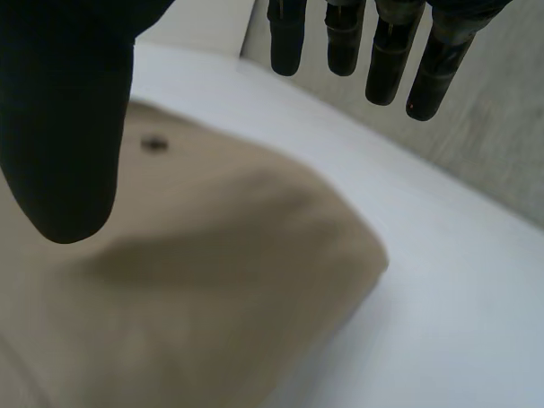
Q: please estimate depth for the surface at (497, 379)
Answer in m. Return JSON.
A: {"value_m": 0.233}
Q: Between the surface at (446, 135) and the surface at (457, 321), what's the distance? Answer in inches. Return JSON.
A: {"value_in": 17.5}
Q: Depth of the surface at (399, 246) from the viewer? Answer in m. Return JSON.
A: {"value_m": 0.346}
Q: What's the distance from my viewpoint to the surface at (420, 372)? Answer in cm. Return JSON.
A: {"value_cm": 21.9}
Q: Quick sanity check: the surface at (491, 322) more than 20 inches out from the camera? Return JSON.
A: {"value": false}
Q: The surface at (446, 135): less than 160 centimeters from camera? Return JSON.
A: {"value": true}
